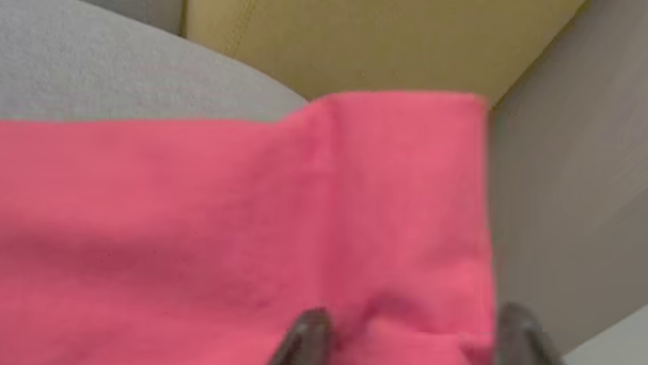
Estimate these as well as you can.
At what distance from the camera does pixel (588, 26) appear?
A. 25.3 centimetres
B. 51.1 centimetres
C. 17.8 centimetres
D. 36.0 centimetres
B
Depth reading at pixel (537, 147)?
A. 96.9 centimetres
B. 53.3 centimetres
B
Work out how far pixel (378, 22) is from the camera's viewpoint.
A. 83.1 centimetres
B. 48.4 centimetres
B
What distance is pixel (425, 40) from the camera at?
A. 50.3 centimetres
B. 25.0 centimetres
A
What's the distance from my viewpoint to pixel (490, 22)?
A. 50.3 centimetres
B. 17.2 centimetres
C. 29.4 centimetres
A
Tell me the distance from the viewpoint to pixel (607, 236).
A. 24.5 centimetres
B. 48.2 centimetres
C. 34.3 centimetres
B
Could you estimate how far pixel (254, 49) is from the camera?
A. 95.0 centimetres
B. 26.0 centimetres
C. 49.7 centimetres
C
